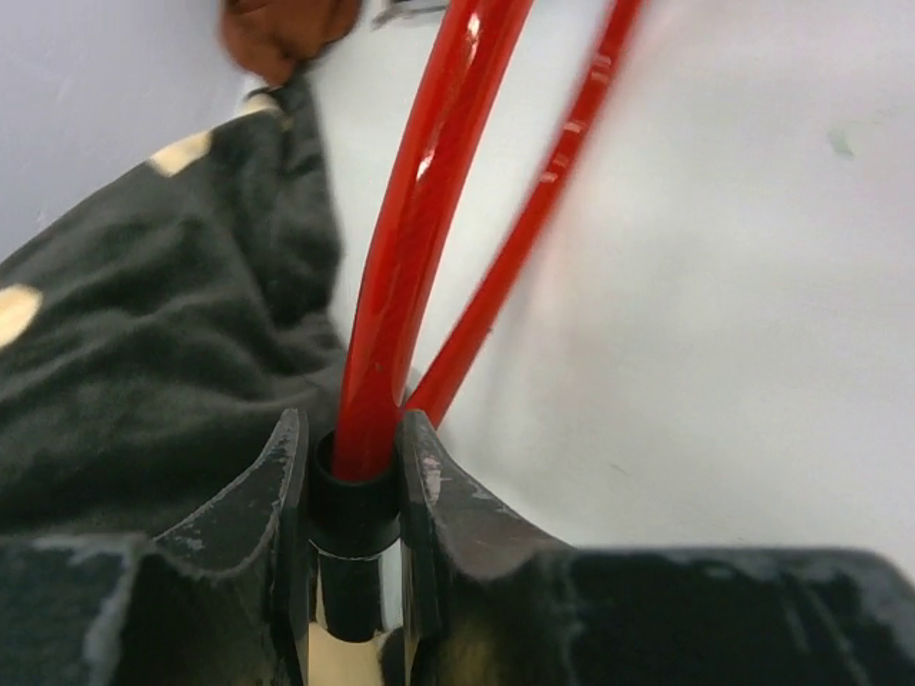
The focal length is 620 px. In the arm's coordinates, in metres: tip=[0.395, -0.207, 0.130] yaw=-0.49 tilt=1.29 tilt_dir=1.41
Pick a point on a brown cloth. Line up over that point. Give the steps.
Brown cloth: pixel (278, 32)
Going straight down, the gripper lands at: (601, 447)
Offset right in the image ≈ -0.148 m
Offset up in the image ≈ 0.253 m
Image right, in the arm's axes = (cos(yaw), sin(yaw)) = (cos(-0.49), sin(-0.49)) = (0.882, -0.471)
Image up, in the arm's axes = (-sin(yaw), cos(yaw)) = (0.471, 0.882)
Move = offset right × image right + offset up × image up = -0.148 × (0.882, -0.471) + 0.253 × (0.471, 0.882) = (-0.011, 0.293) m
Target = tip + move = (0.395, -0.207) + (-0.011, 0.293) = (0.384, 0.086) m
Length of the move = √((-0.011)² + 0.293²) = 0.293 m
Lined up before the move (within 0.02 m)? 0.293 ≥ 0.02, so no
